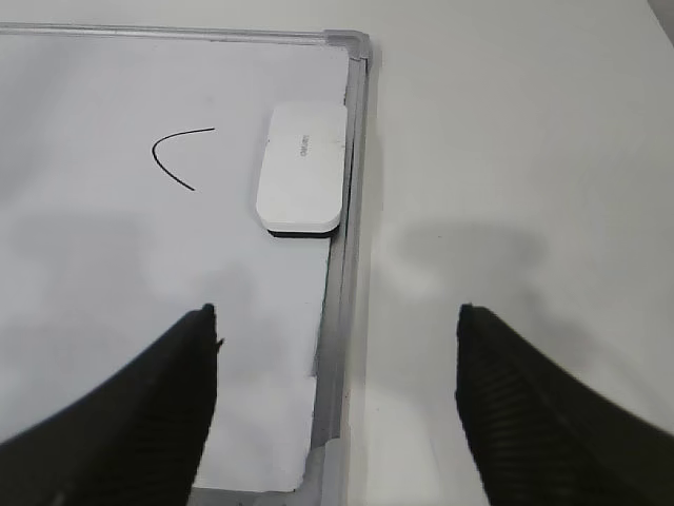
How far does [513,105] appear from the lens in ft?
1.547

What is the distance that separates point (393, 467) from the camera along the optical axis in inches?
11.63

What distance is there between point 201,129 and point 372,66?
6.97 inches

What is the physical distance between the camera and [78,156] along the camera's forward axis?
17.00 inches

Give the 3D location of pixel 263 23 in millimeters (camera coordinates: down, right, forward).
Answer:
(-221, -80, 548)

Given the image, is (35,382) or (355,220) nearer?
(35,382)

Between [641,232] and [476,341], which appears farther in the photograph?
[641,232]

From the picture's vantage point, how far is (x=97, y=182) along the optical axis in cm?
41.5

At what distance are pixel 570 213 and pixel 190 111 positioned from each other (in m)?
0.331

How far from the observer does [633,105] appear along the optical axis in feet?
1.537

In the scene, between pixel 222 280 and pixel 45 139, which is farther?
pixel 45 139

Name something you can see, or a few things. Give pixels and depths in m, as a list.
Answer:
- blackboard (127,274): 0.364 m
- eraser (303,180): 0.393 m

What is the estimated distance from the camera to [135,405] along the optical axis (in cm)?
8.0

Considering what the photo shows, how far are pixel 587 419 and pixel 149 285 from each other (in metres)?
0.330

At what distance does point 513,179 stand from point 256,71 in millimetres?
259

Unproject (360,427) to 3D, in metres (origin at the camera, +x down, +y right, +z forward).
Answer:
(0.115, 0.013, 0.308)

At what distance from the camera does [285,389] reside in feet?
1.030

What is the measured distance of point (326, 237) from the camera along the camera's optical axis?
37.9 cm
